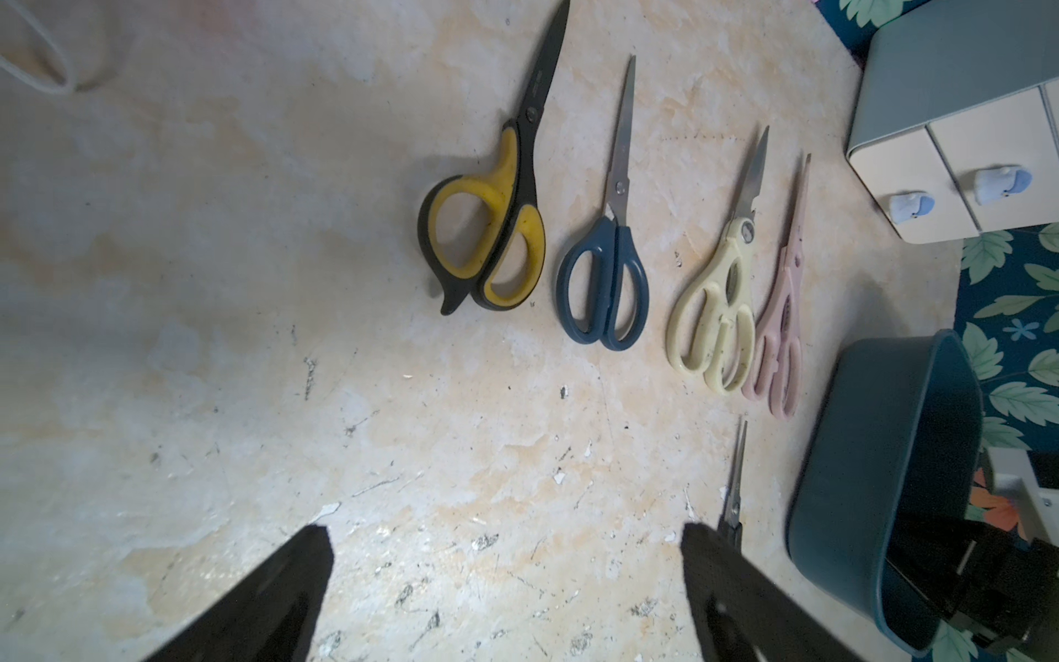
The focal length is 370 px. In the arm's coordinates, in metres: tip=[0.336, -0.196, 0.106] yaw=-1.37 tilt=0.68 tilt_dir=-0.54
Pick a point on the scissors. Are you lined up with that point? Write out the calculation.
Scissors: pixel (505, 189)
Where the gripper would land if lowered vertically: (419, 450)
Gap right in the image ≈ 0.037 m
Gap up in the image ≈ 0.118 m
Image right, in the arm's axes = (cos(yaw), sin(yaw)) = (cos(-1.37), sin(-1.37)) = (0.199, -0.980)
Image up, in the arm's axes = (-sin(yaw), cos(yaw)) = (0.980, 0.199)
Move = gap right × image right + gap up × image up = 0.037 × (0.199, -0.980) + 0.118 × (0.980, 0.199) = (0.123, -0.013) m
Goal = tip + move = (0.336, -0.196) + (0.123, -0.013) = (0.459, -0.209) m
Distance to move = √(0.123² + (-0.013)²) = 0.124 m
Lined up (within 0.02 m)? 0.124 ≥ 0.02, so no
